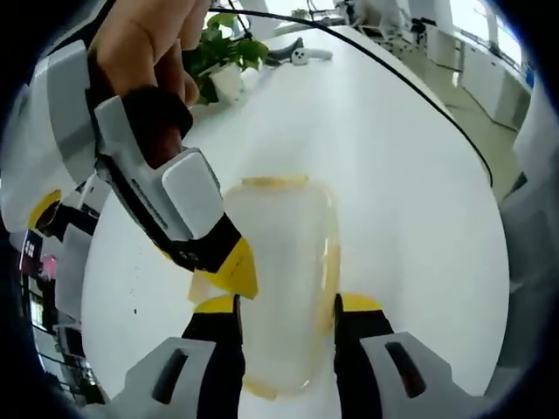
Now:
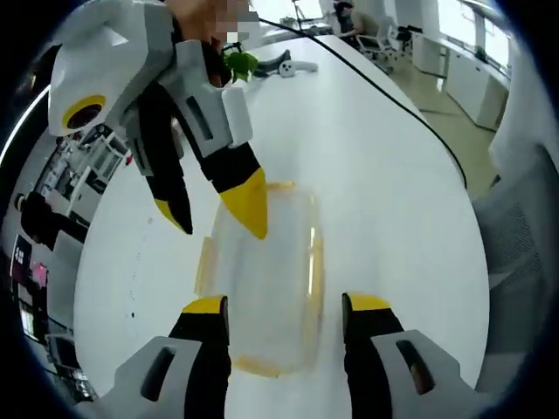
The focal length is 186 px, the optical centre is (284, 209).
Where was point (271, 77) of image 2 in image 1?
[283, 65]
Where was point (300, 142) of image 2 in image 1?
[314, 133]
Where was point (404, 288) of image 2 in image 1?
[422, 300]
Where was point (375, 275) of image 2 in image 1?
[392, 285]
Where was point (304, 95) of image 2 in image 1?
[318, 84]
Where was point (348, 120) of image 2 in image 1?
[365, 111]
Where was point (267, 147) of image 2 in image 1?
[278, 137]
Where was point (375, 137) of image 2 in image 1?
[395, 129]
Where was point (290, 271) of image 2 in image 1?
[299, 277]
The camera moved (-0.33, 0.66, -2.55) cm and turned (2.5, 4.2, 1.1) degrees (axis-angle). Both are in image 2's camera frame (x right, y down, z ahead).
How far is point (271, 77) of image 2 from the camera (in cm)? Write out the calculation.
Same point in image 1: (283, 65)
Lens distortion: too large to triangulate
Depth ≈ 55.6 cm
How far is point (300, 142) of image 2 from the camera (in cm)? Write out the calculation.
Same point in image 1: (314, 133)
Lens distortion: too large to triangulate
Depth ≈ 32.1 cm
